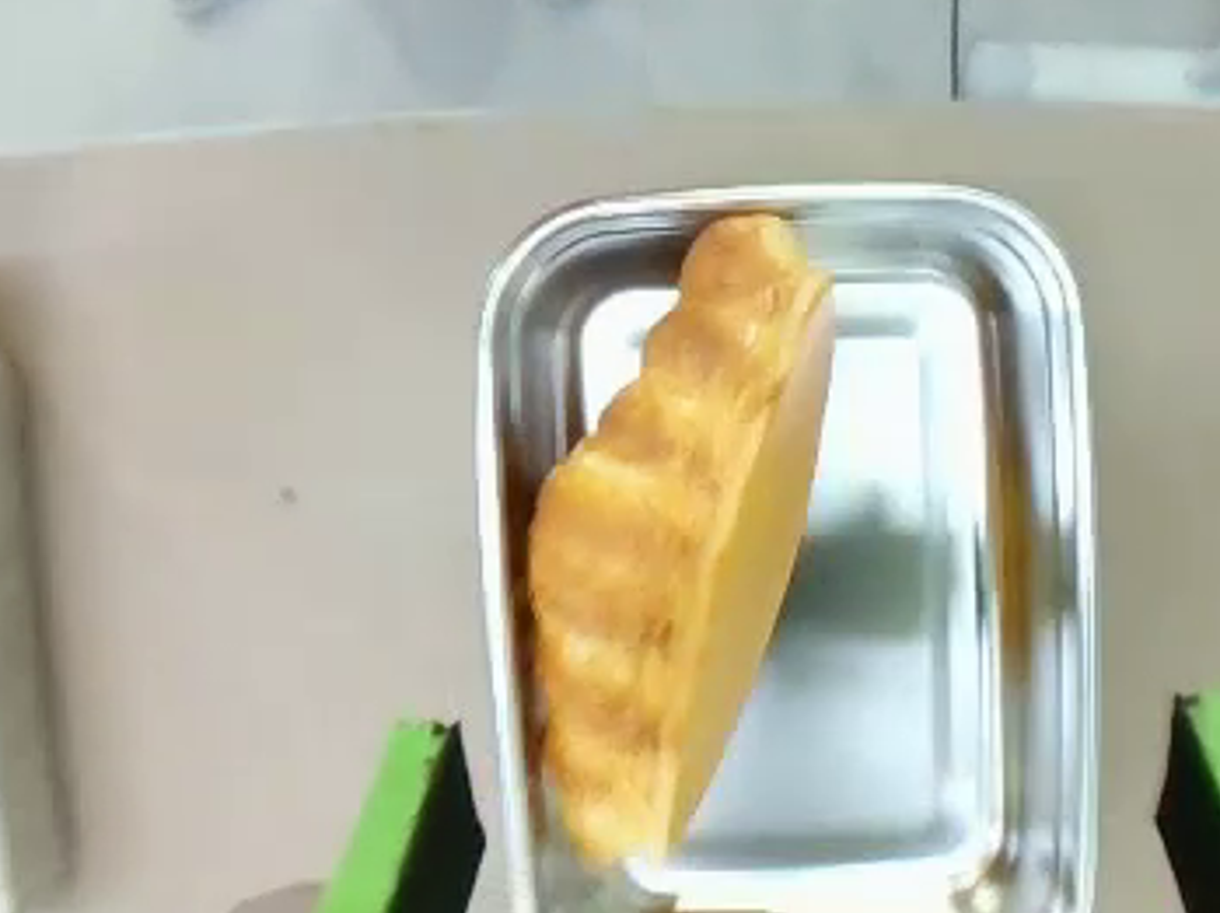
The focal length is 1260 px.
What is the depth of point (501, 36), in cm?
118.2
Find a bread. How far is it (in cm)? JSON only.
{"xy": [655, 543], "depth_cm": 24.1}
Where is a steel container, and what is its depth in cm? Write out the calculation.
Location: (1032, 582)
Edge pixels: (488, 619), (1096, 599)
Size in the image = √((1096 - 488)² + (619 - 599)²) = 608 px
Actual size ≈ 12.6 cm
Depth = focal length × actual size / size in the image = 1260 × 12.6 / 608 = 26.1 cm
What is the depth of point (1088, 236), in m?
0.313
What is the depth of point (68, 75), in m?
1.185
